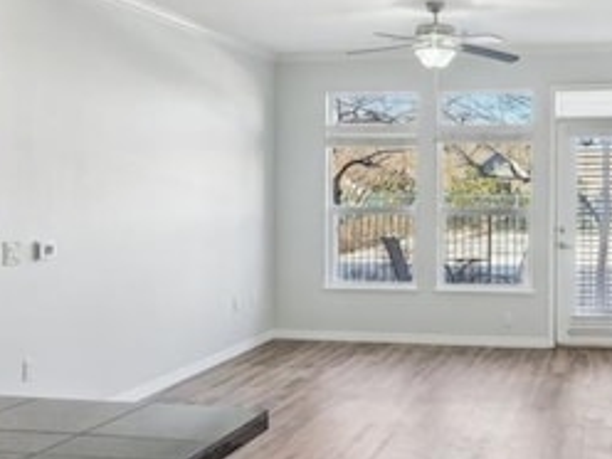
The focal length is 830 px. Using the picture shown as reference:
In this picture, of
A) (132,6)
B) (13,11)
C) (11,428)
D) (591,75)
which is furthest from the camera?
(591,75)

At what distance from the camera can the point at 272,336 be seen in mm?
7843

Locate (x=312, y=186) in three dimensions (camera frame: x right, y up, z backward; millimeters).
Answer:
(83, 410, -7783)

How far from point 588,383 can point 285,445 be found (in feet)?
7.89

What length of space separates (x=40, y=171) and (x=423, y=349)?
12.0ft

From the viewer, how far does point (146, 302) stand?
5.88m

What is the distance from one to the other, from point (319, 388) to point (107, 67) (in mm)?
2542

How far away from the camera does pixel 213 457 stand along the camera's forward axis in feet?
4.95

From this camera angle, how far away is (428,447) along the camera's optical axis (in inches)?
175

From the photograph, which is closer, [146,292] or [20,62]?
[20,62]

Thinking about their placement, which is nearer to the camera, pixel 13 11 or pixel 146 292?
pixel 13 11

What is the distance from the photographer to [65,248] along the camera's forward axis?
505 centimetres

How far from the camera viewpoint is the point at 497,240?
7278 millimetres

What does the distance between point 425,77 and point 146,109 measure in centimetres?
266

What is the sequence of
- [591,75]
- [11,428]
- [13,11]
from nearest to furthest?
1. [11,428]
2. [13,11]
3. [591,75]

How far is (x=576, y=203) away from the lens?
7019mm

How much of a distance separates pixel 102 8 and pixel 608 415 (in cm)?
399

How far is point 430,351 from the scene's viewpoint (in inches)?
278

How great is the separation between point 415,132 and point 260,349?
7.70 feet

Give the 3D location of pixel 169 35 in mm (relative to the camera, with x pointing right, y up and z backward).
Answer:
(-951, 1393, -6085)

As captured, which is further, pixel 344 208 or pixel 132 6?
pixel 344 208

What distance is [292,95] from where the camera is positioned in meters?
7.78

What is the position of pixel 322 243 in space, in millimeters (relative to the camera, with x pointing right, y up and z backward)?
(176, -116, -7768)
